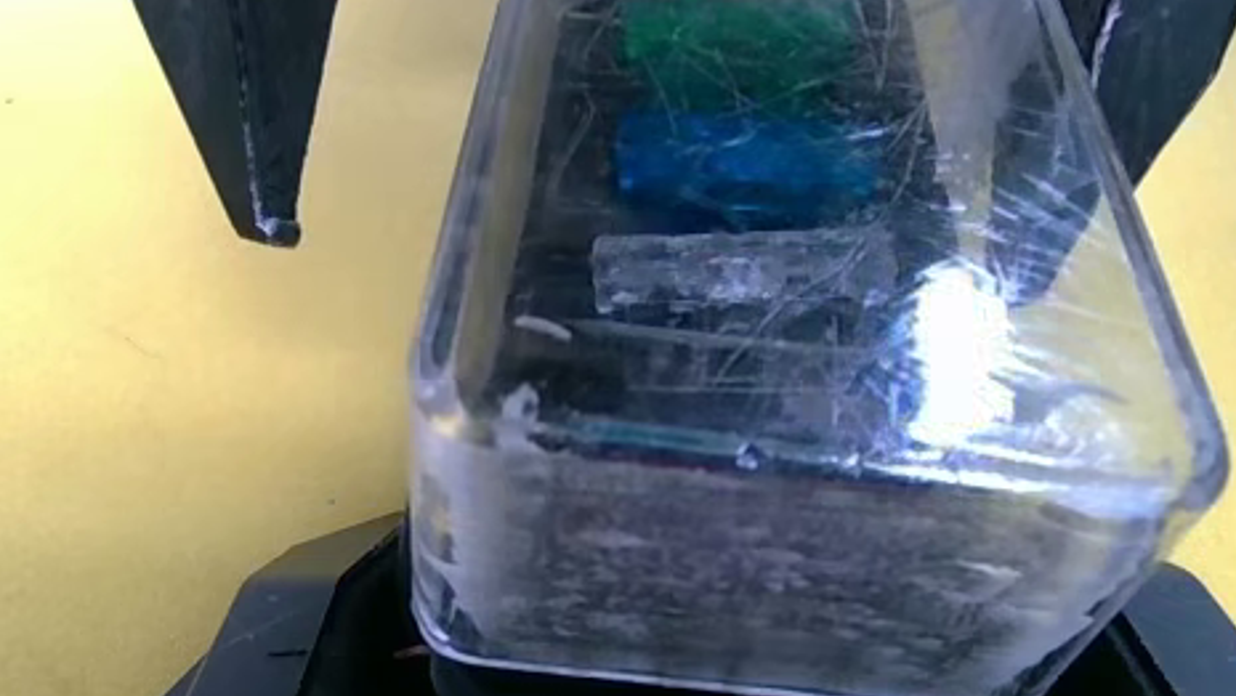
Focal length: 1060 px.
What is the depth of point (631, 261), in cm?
6.2
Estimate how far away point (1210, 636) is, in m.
0.07
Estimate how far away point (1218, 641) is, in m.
0.07
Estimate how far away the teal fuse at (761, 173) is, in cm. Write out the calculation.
Actual size ≈ 1.7 cm
Endpoints: (616, 162), (876, 182)
Size in pixels = √((876 − 616)² + (182 − 162)²) = 261 px
Depth = focal length × actual size / size in pixels = 1060 × 1.7 / 261 = 6.9 cm
